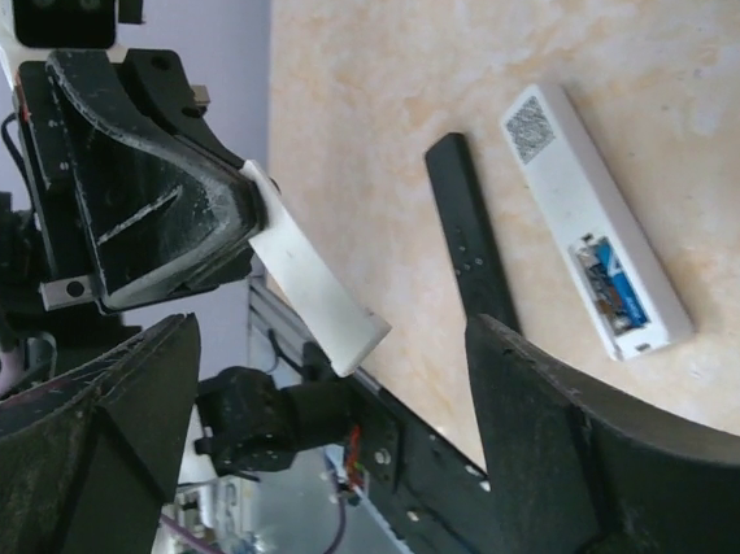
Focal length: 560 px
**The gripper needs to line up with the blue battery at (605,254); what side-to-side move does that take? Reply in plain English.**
Just about 5.1 inches right.

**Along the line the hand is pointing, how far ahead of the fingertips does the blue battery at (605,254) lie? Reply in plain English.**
Something like 3.6 inches.

